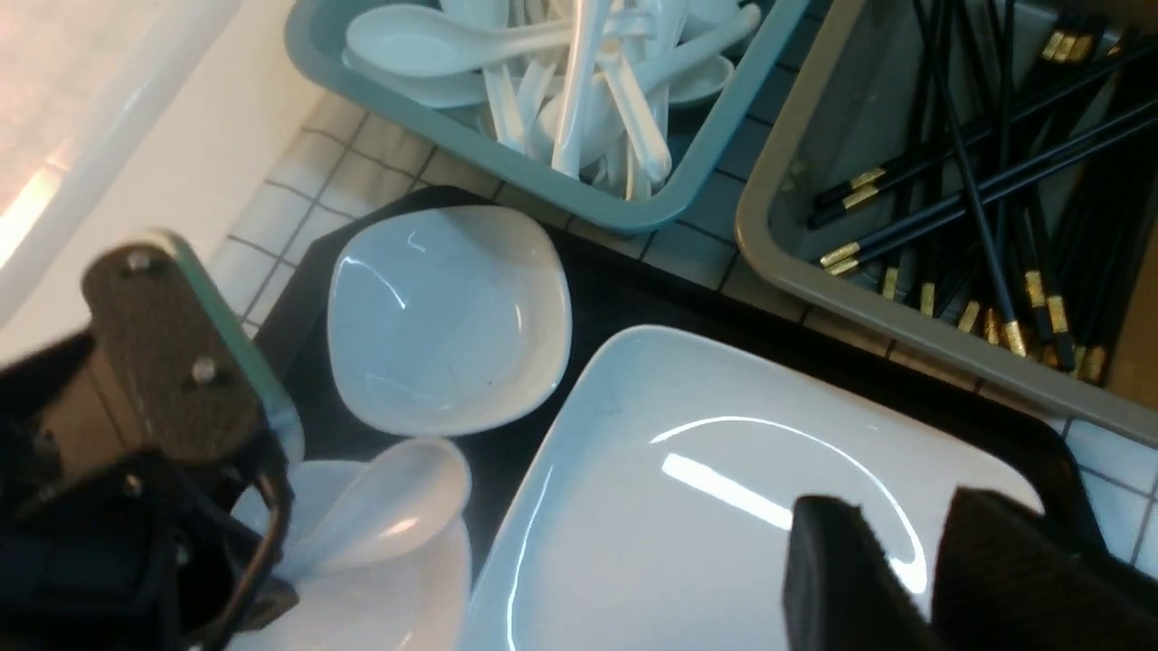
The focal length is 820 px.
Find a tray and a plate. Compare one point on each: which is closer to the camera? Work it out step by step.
Tray: at (614, 281), depth ≈ 45.1 cm
Plate: at (724, 505), depth ≈ 40.9 cm
Depths: 40.9 < 45.1
Answer: plate
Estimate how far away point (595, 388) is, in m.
0.421
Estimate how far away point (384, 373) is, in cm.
43.8
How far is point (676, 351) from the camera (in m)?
0.422
